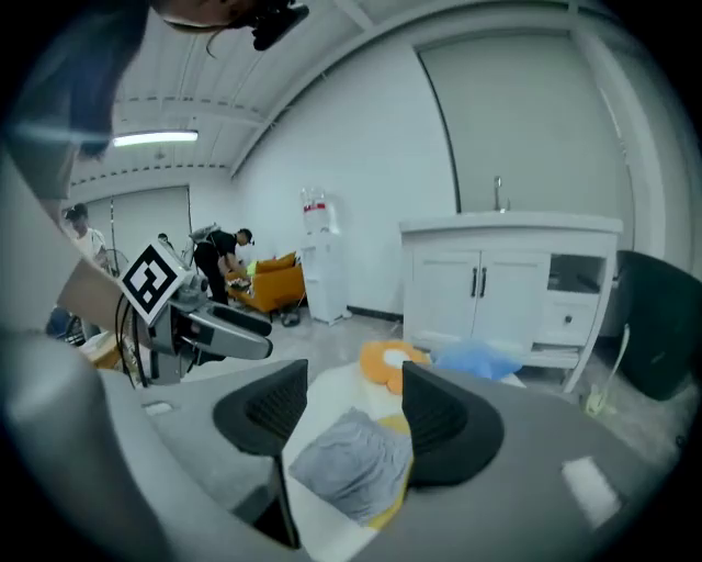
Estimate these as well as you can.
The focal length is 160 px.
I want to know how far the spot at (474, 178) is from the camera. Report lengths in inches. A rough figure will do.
I'd estimate 35 in.

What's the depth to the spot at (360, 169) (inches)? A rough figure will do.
51 in.

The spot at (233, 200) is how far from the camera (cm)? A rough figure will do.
Somewhere near 307 cm.

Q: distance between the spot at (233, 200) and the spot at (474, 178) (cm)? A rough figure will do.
They're about 429 cm apart.

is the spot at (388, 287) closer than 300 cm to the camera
Yep

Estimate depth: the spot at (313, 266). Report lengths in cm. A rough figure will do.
It's about 154 cm away.

